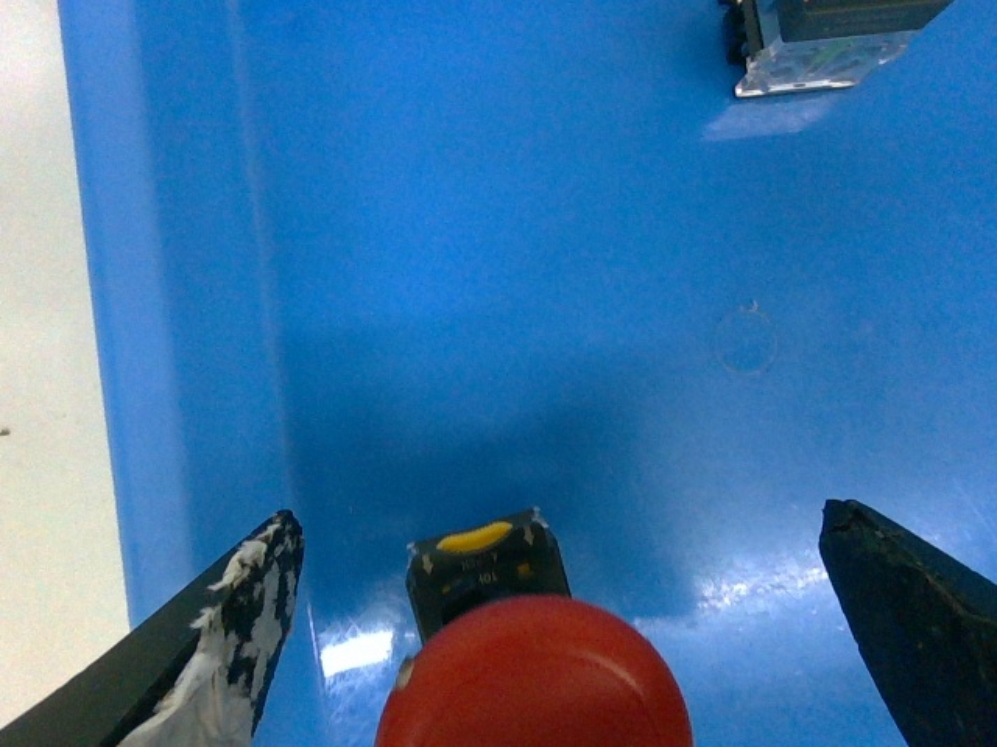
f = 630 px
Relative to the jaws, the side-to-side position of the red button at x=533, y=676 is 7 mm to the left.
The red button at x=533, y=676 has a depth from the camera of 71 mm.
